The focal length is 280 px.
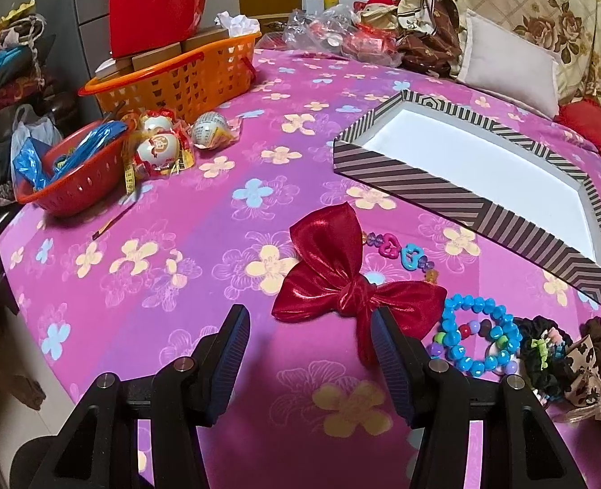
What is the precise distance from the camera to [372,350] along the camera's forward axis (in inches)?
5.91

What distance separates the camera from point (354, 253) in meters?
0.16

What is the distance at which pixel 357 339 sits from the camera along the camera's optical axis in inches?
6.22

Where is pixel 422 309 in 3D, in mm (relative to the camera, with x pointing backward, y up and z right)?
(-150, -39, 73)

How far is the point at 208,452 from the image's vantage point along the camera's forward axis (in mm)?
114

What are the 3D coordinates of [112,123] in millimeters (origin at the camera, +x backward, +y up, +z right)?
(-224, 128, -200)

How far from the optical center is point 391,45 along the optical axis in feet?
2.32

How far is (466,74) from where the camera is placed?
0.67 m

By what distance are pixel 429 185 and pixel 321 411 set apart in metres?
0.19

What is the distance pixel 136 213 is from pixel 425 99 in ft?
1.36

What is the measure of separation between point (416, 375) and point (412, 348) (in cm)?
1.4

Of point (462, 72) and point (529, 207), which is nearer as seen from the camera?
point (529, 207)

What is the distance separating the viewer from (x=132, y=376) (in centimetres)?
14.2

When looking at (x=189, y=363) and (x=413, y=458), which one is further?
(x=413, y=458)

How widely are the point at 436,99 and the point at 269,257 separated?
13.64 inches

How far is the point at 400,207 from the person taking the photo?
0.23m

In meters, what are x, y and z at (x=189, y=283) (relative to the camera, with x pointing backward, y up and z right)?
(-0.191, -0.028, -0.081)

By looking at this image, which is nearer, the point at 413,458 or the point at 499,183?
the point at 413,458

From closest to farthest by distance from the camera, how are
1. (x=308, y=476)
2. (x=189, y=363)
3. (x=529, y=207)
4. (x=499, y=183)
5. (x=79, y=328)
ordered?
(x=189, y=363) < (x=308, y=476) < (x=79, y=328) < (x=529, y=207) < (x=499, y=183)

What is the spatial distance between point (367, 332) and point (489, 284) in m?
0.11

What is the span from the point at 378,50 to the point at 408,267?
81.6cm

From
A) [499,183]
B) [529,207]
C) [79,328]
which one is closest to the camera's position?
[79,328]

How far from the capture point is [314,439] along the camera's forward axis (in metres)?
0.12
